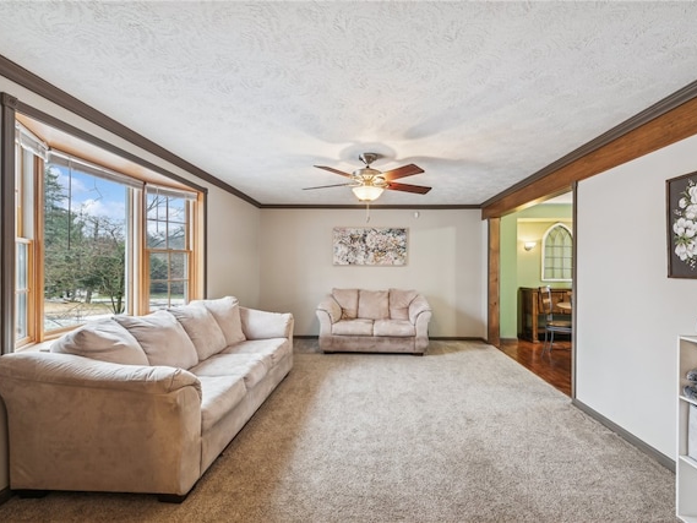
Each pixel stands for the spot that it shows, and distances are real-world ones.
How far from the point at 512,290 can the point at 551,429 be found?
3.42 meters

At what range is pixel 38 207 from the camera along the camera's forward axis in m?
2.45

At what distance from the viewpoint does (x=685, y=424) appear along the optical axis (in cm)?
165

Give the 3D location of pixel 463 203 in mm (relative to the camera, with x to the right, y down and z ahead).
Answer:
(1997, -992, 5484)

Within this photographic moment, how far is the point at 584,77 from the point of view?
5.72ft

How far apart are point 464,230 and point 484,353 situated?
2114mm

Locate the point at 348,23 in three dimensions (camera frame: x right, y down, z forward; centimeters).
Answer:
(0, -103, 140)

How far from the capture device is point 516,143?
9.02ft

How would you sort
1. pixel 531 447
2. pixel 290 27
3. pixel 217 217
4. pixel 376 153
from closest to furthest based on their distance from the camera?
pixel 290 27 → pixel 531 447 → pixel 376 153 → pixel 217 217

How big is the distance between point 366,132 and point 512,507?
8.58 feet

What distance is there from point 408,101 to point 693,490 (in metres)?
2.67

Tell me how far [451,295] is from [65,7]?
548 cm

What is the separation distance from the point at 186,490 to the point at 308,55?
2.43 m

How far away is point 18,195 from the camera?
2303 millimetres

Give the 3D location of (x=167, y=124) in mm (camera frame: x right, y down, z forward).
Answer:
(-1400, -1065, 2553)

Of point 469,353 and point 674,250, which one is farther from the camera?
point 469,353

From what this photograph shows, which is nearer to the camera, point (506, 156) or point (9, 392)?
point (9, 392)

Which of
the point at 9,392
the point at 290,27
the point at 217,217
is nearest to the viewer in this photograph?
the point at 290,27

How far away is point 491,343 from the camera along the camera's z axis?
5.27 m

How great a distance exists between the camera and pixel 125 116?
245 centimetres

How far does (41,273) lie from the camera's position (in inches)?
95.8

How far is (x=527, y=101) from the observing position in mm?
2006

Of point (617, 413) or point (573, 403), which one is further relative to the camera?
point (573, 403)
